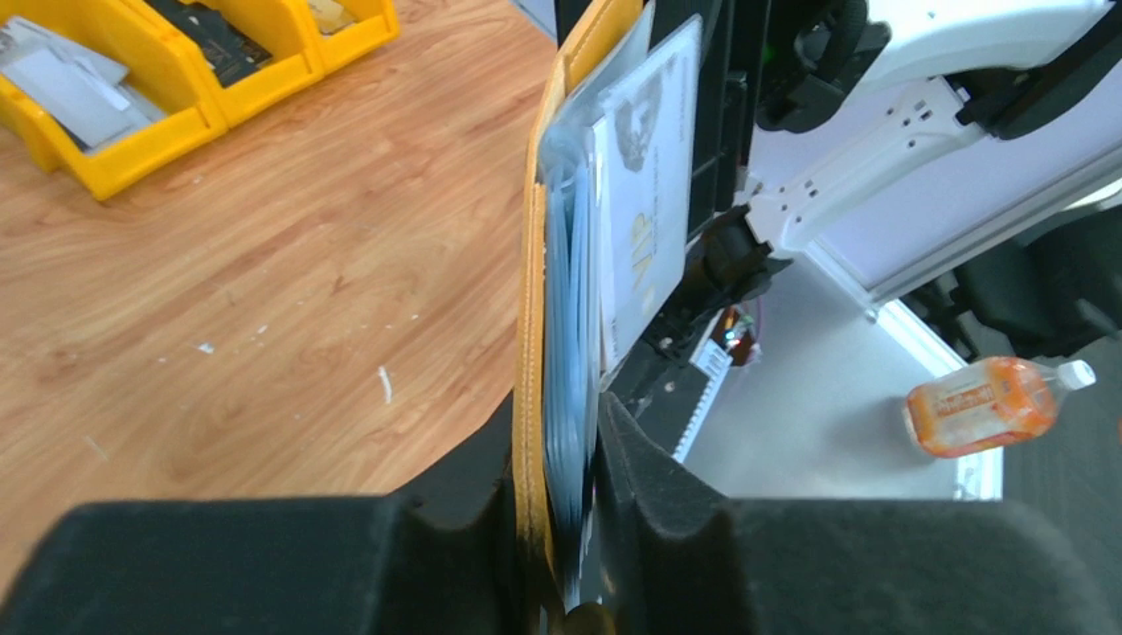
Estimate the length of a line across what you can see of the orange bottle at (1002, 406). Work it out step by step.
True size ≈ 10.5 cm
Endpoints: (989, 357), (1012, 442)
Size in the image = √((1012 − 989)² + (442 − 357)²) = 88 px
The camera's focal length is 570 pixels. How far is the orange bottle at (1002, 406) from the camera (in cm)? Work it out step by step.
Distance = focal length × true size ÷ size in the image = 570 × 10.5 ÷ 88 = 68.0 cm
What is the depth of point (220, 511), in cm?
3.4
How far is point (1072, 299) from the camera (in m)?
2.052
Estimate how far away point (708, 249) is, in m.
0.607
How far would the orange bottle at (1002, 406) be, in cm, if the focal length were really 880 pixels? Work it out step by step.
Distance = focal length × true size ÷ size in the image = 880 × 10.5 ÷ 88 = 105.0 cm
